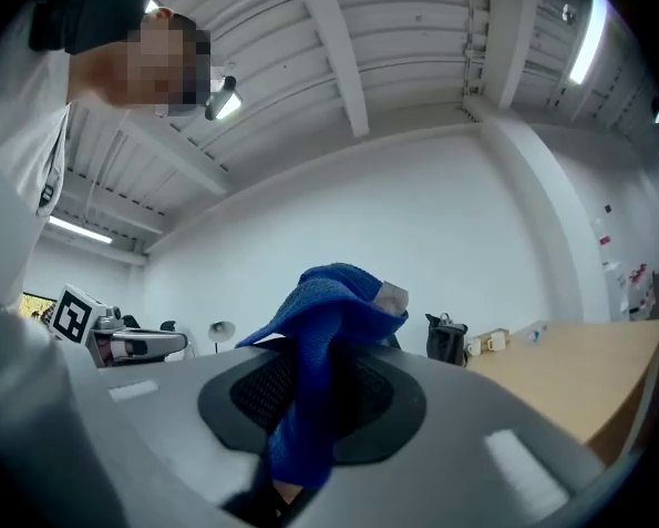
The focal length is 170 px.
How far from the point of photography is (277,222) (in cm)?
140.9

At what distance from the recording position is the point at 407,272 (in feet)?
3.357

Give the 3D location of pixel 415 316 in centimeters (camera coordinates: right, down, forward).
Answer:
(53.3, 32.6, 95.5)

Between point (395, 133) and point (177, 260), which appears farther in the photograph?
point (177, 260)

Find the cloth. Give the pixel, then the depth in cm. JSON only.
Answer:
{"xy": [323, 358], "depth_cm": 9.7}

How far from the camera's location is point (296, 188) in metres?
1.412

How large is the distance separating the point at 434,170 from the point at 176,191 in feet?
9.479

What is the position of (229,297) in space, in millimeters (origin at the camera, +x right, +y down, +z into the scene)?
(-950, 331, 1438)

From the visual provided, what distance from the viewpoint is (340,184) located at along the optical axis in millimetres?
1281

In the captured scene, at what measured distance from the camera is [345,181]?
1275 millimetres

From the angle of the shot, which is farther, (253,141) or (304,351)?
(253,141)

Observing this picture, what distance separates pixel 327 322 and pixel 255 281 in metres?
1.438

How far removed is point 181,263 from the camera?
1811 millimetres

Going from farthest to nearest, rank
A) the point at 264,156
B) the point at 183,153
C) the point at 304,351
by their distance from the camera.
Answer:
1. the point at 264,156
2. the point at 183,153
3. the point at 304,351

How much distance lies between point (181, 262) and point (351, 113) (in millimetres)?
2603

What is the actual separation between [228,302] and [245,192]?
1121 millimetres

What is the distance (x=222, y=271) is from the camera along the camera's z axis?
5.005ft

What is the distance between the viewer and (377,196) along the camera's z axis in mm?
1174
